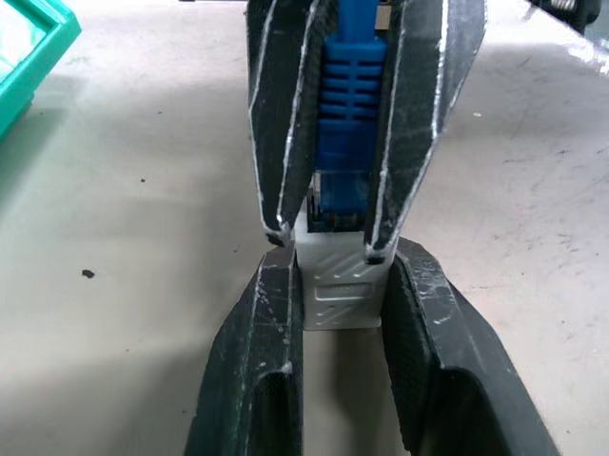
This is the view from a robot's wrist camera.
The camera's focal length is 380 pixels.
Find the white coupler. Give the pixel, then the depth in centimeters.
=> (343,285), 8.2 centimetres
